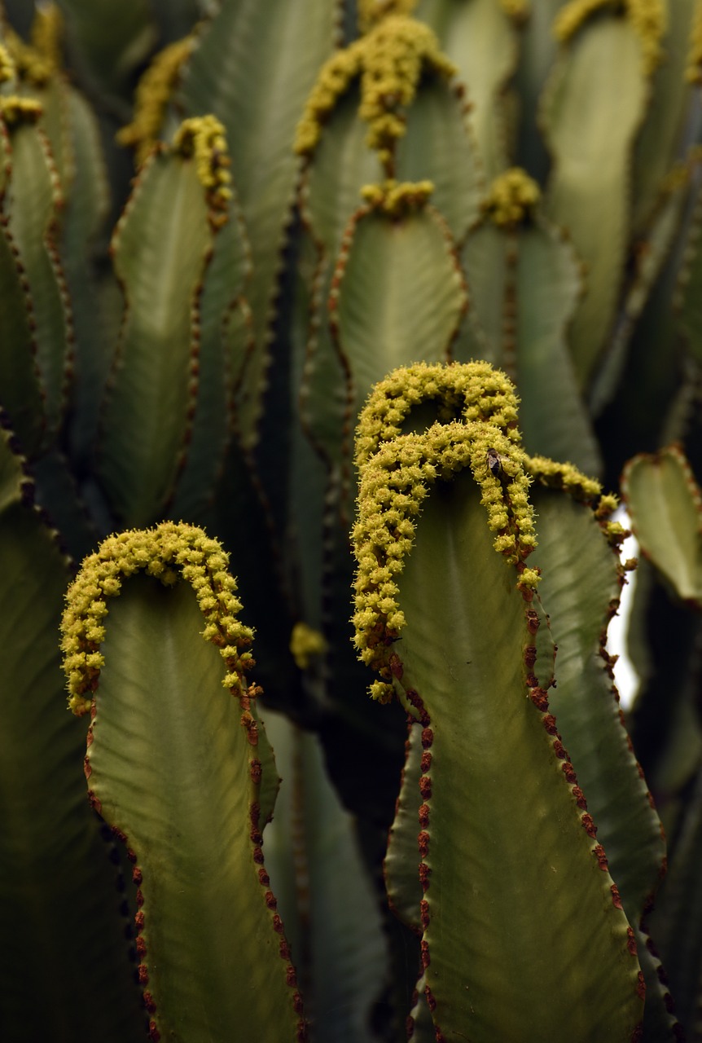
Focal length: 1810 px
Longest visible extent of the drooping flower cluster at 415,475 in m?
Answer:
Approx. 0.144 m
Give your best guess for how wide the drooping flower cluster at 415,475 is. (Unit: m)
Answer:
Approx. 0.078 m
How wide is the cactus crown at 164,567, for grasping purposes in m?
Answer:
Approx. 0.078 m
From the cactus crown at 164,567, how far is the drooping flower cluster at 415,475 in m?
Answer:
Approx. 0.118 m
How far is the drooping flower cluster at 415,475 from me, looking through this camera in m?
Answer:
Approx. 0.750 m
